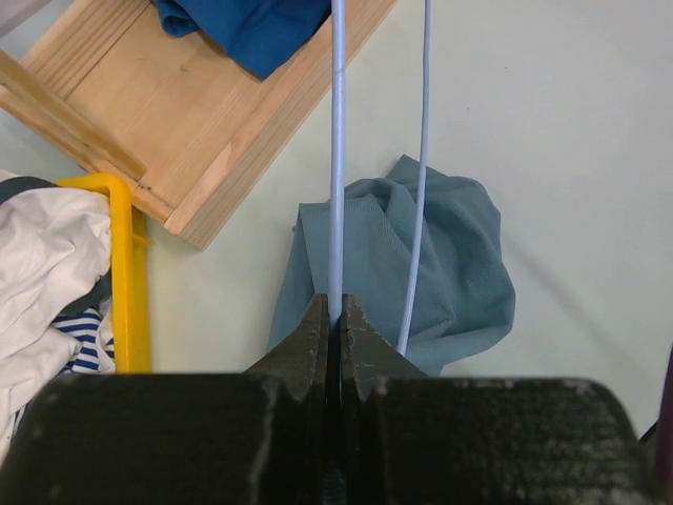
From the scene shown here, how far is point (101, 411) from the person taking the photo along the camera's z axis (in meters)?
0.033

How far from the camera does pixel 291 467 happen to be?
5.3 centimetres

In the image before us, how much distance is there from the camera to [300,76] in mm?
348

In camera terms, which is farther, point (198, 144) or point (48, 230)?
point (198, 144)

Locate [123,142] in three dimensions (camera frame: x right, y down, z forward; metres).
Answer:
(-0.213, -0.111, 0.400)

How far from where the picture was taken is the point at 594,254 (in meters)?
0.345

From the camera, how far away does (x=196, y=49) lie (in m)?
0.417

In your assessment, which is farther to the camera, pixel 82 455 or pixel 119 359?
pixel 119 359

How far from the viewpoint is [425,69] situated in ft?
1.298

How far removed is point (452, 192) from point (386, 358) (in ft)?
0.859

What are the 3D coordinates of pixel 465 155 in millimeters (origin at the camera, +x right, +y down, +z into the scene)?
(114, -92, 374)

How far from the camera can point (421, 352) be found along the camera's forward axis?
263 millimetres

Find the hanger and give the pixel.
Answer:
(337, 158)

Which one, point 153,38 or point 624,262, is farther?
point 153,38

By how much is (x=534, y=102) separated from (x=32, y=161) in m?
0.495

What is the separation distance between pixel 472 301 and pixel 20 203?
0.345 m

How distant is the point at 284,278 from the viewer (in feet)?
1.070

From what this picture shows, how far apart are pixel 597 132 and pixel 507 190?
101mm
